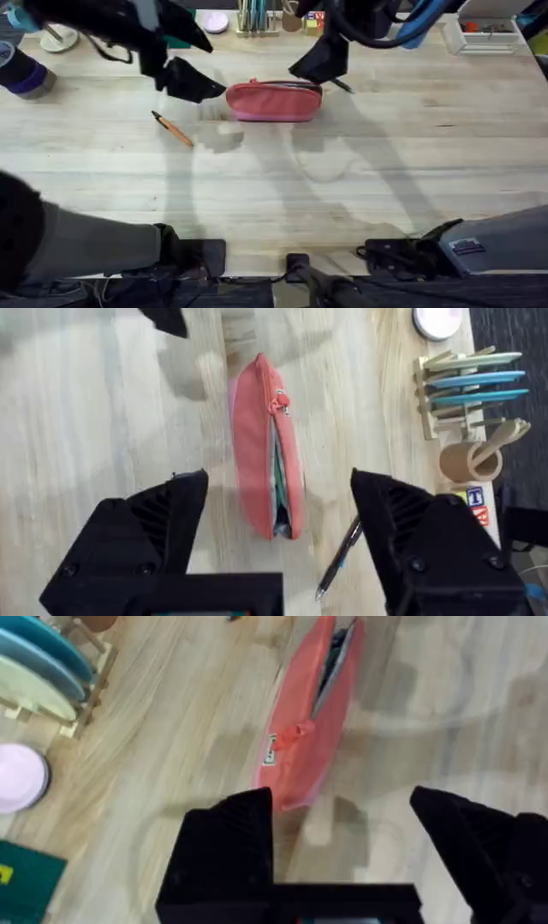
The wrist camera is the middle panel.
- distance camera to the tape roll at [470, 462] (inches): 17.4
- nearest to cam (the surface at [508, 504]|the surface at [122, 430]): surface at [122, 430]
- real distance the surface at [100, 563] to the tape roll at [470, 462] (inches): 18.6
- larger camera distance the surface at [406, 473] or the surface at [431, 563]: surface at [406, 473]
